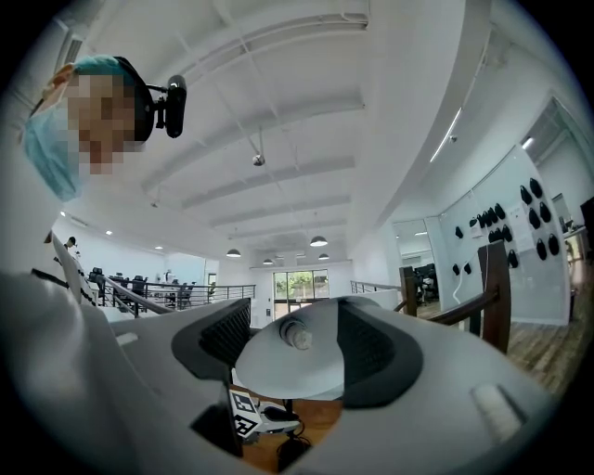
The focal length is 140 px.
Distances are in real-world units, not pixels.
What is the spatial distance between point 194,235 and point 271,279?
13.161 feet

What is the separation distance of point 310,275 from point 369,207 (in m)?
4.61

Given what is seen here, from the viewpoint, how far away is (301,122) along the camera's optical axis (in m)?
2.10

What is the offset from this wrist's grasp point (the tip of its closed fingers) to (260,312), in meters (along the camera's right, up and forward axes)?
(-1.664, -3.784, 6.114)

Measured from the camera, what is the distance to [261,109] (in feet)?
5.95

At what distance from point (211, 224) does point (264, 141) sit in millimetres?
4215

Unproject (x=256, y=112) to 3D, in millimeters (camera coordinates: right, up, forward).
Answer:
(-631, 2010, 1863)

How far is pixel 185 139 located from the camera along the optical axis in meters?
2.06

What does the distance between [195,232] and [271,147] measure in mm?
4483

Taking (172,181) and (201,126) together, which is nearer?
(201,126)

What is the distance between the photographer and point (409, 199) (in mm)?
2963

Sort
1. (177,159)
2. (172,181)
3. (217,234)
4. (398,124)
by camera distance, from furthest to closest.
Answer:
(217,234)
(172,181)
(177,159)
(398,124)

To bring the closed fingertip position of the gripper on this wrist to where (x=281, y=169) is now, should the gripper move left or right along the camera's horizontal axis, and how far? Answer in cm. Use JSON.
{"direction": "left", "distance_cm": 30.8}

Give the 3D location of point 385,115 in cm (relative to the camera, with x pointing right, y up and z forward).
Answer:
(114.1, 148.4, 126.2)

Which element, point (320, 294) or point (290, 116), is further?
point (320, 294)

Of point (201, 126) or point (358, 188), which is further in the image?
point (358, 188)

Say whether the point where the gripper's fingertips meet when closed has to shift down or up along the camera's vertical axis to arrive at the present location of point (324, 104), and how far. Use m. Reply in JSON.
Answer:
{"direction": "up", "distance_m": 2.140}

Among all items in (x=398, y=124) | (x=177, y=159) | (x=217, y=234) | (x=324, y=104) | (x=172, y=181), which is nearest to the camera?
(x=398, y=124)

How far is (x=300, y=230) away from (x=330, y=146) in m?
3.45

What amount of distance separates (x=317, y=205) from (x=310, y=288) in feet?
13.07

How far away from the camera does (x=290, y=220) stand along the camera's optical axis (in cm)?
517.2

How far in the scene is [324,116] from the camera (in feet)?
6.49

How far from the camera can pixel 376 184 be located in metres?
2.18

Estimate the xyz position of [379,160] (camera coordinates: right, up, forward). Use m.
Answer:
(1.325, 1.141, 1.866)

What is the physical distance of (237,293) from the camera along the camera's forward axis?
616.4cm

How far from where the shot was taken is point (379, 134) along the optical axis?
1612mm

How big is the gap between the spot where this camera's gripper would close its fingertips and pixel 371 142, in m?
2.78
